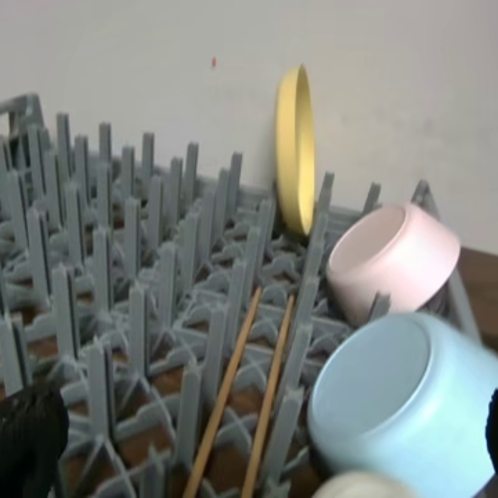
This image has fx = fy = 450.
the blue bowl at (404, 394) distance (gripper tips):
14.8 cm
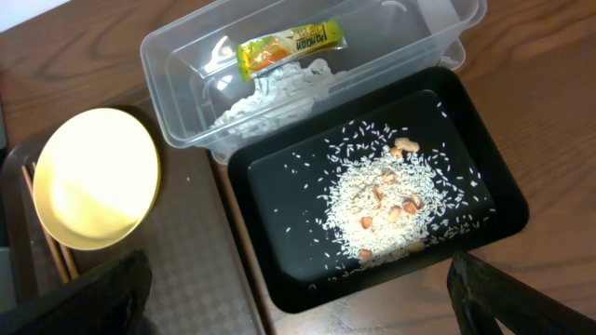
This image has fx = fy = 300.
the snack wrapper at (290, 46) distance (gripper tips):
32.6 cm
